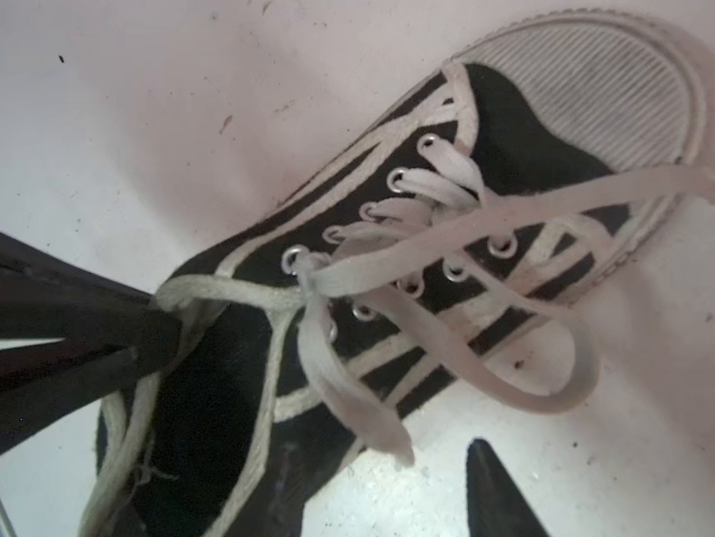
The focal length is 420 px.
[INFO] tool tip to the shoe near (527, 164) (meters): 0.10
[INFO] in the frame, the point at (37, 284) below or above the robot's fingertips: above
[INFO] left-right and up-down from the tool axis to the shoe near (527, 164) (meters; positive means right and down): [0.05, -0.04]
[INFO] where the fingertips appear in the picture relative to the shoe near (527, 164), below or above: below
